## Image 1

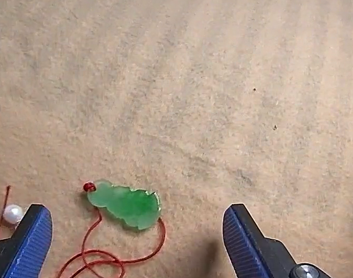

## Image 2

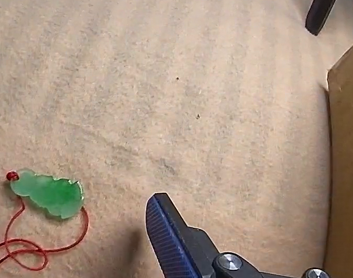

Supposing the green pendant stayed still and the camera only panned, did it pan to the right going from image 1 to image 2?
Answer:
yes
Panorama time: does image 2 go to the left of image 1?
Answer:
no
